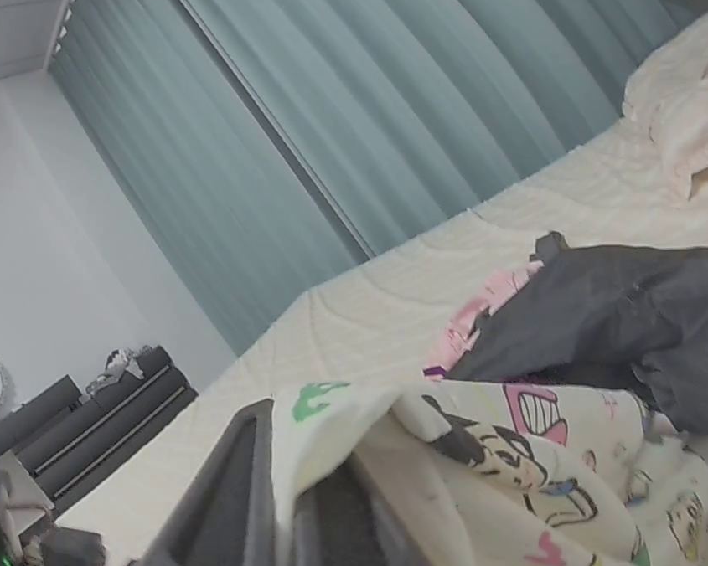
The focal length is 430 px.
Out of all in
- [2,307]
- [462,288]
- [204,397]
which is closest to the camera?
[462,288]

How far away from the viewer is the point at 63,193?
258.0 cm

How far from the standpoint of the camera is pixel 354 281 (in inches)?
65.59

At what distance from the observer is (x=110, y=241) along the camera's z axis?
275.1 centimetres

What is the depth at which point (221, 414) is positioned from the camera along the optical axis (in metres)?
1.244

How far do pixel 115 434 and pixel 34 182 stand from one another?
1.976m

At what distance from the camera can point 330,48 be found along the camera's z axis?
5.428ft

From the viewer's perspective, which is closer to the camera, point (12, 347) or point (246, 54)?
point (246, 54)

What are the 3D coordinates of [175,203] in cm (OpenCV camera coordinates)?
(-116.3, -49.8, 264.9)

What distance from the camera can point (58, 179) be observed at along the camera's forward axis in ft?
8.437

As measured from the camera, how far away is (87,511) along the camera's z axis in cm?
105.7

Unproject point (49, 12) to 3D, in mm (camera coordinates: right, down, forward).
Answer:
(-2088, -1804, 2125)

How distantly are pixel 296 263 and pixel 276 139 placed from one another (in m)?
0.697

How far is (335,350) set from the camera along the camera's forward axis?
3.813 feet

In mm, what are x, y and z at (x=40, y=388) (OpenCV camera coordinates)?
(-2039, 811, 2475)

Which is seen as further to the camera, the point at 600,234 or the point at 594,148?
the point at 594,148

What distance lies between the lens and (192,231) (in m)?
2.707

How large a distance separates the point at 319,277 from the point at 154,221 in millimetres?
1394

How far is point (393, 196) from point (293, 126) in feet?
1.892

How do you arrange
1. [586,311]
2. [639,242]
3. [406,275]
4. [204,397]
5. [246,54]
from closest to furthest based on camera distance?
1. [586,311]
2. [639,242]
3. [406,275]
4. [204,397]
5. [246,54]

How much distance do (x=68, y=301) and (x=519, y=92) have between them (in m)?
3.082

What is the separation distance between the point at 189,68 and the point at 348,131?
999 millimetres

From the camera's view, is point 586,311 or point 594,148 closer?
point 586,311
